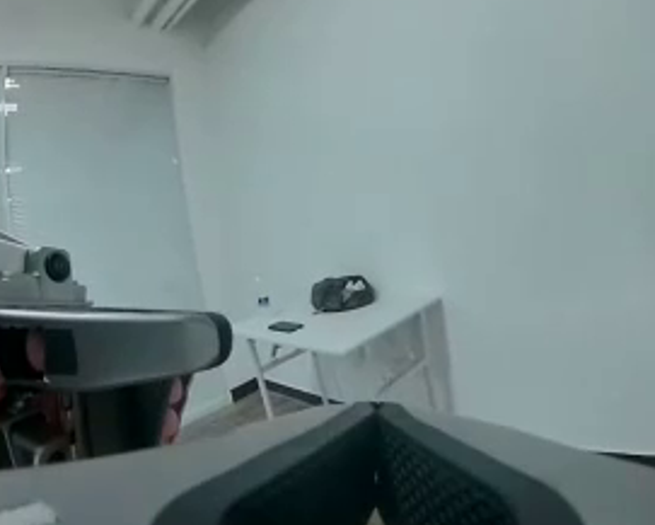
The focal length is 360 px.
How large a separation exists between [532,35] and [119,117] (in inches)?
102.09

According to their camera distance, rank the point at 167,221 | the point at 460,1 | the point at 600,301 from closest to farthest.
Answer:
the point at 600,301 < the point at 460,1 < the point at 167,221

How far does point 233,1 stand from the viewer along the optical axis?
2.34m

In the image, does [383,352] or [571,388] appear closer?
[571,388]

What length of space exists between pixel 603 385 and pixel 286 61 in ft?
7.62

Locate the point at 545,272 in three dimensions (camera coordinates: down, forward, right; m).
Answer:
(0.050, 1.217, 0.811)

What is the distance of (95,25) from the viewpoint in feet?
6.93

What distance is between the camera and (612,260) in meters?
1.02

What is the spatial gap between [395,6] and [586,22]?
34.33 inches

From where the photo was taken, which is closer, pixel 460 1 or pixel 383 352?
pixel 460 1

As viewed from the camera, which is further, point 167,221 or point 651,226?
point 167,221

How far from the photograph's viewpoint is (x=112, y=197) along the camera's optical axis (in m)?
2.37

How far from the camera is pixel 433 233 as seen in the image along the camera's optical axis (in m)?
1.54

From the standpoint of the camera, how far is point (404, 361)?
5.394 ft

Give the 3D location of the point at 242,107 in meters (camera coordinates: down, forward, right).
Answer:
(-1.075, 2.433, -0.619)

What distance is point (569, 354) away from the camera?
1203mm

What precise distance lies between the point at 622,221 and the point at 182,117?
2876mm

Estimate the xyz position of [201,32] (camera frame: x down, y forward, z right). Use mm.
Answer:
(-1866, 2657, -1101)

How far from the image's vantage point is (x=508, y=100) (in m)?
1.17

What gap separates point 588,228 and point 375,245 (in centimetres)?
99.5

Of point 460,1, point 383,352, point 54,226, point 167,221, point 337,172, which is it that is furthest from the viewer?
point 167,221

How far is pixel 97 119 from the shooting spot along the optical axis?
224.8 cm

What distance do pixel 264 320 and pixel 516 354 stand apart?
1.19 metres
